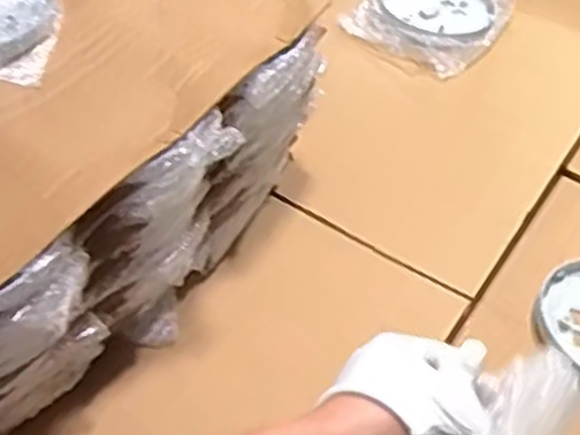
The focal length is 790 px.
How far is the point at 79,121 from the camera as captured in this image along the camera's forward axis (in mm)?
506

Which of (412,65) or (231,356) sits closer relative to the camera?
(231,356)

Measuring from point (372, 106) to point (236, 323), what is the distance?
12.02 inches

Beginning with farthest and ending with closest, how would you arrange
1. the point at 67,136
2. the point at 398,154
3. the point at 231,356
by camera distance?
the point at 398,154 → the point at 231,356 → the point at 67,136

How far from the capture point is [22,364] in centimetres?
47.8

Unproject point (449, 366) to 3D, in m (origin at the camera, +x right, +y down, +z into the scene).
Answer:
(0.099, 0.093, 0.525)

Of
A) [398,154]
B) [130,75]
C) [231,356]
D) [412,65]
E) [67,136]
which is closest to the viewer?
[67,136]

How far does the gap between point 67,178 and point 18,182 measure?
0.095ft

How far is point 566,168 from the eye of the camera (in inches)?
33.05

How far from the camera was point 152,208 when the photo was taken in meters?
0.512

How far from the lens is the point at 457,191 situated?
0.766 meters

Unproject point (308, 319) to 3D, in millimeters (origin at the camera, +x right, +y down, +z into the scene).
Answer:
(14, 80, 641)

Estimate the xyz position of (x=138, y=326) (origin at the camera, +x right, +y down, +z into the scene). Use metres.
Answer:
(-0.118, 0.085, 0.616)

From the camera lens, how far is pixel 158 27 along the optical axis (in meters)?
0.588

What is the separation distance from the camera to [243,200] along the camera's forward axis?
0.663 m

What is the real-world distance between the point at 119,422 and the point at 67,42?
0.279 m

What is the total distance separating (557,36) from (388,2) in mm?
195

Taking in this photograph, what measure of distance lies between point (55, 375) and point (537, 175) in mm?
497

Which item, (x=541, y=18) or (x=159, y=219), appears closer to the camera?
(x=159, y=219)

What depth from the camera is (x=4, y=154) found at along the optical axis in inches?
18.73

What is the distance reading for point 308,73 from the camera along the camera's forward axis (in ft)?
2.082

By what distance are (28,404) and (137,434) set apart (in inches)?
3.73

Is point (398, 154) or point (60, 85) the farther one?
point (398, 154)
